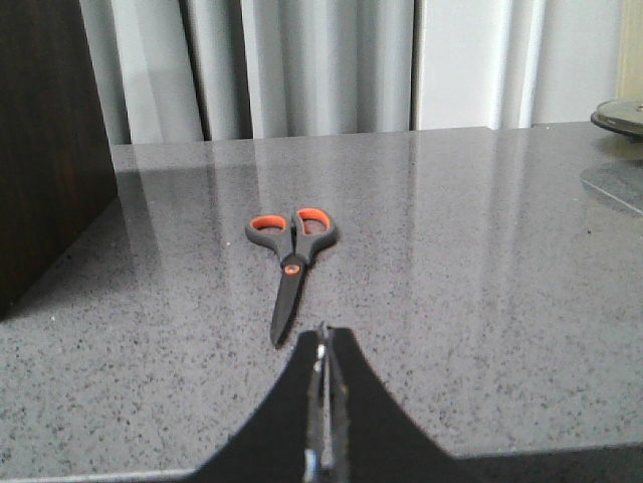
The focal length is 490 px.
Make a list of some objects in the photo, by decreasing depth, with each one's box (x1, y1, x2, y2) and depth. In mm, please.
dark brown wooden box: [0, 0, 117, 315], 408 mm
gray and orange scissors: [245, 207, 338, 348], 405 mm

